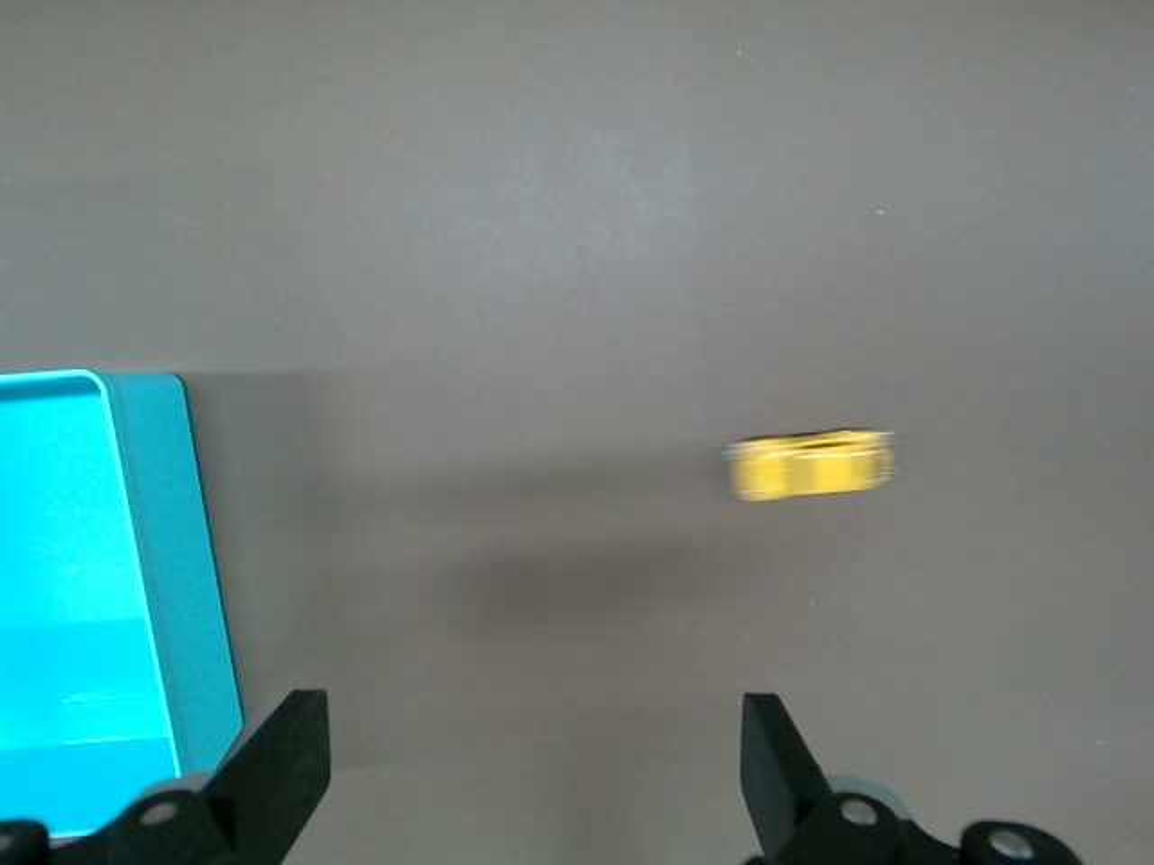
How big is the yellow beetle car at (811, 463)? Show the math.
Actual span ≈ 12.6 cm
Opposite edges: (731, 472), (892, 455)
Apparent span = sqrt((892 - 731)^2 + (472 - 455)^2) = 162 px
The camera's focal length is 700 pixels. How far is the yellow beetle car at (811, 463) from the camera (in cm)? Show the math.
Distance from the camera = focal length * actual span / apparent span = 700 * 12.6 / 162 = 54.4 cm
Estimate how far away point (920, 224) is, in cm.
51.2
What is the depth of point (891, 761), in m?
0.59
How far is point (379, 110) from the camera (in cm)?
49.8
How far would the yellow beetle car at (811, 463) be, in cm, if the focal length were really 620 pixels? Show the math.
Distance from the camera = focal length * actual span / apparent span = 620 * 12.6 / 162 = 48.2 cm
